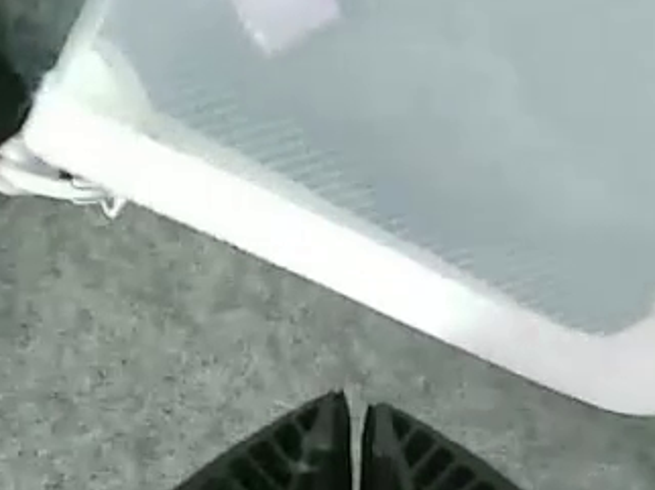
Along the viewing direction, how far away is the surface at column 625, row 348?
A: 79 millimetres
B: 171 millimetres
B
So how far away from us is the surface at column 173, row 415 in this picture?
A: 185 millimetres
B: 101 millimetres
A
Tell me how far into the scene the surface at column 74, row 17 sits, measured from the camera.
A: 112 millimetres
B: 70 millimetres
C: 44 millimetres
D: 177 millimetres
D
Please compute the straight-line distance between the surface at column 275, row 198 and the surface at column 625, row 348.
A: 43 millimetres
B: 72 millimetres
B
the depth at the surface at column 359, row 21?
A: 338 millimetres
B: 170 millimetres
B
